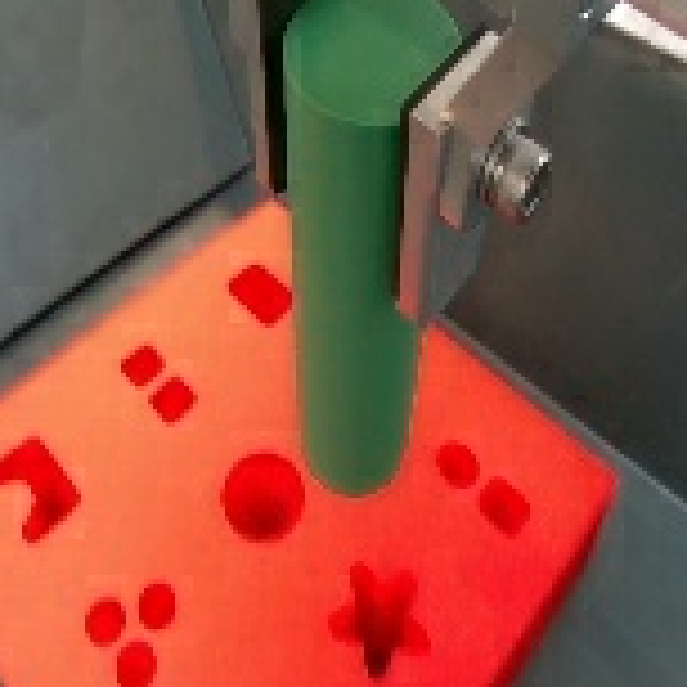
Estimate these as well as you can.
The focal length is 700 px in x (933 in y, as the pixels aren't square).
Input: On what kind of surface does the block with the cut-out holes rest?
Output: A plain grey surface
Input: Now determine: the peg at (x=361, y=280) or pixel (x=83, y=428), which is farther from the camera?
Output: pixel (x=83, y=428)
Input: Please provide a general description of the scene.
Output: A metal gripper holds a green cylindrical peg over a bright red-orange board. The board contains holes of various shapes, including round, rectangular and star-like openings. The surroundings are plain and grey.
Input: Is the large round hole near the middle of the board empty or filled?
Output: The large round hole is empty.
